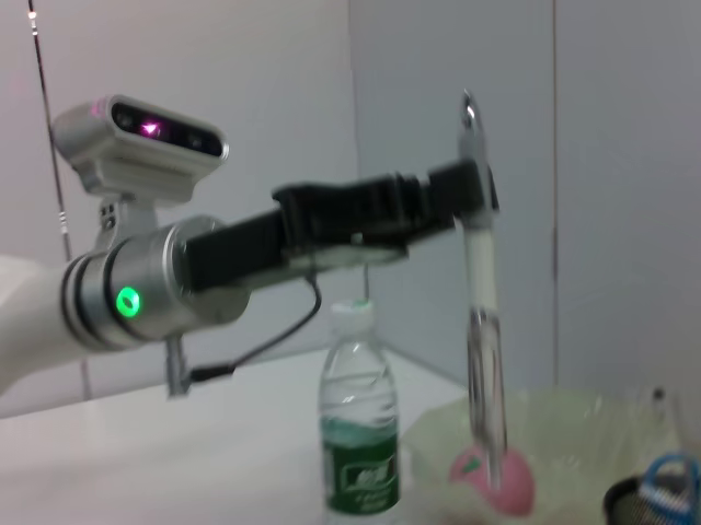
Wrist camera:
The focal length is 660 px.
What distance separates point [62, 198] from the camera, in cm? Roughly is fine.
80 cm.

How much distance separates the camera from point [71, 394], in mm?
837 mm.

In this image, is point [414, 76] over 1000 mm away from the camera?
No.

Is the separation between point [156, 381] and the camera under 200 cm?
Yes.

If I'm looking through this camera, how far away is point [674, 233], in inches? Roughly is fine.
21 in.

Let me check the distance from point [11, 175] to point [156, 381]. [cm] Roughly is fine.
31 cm.

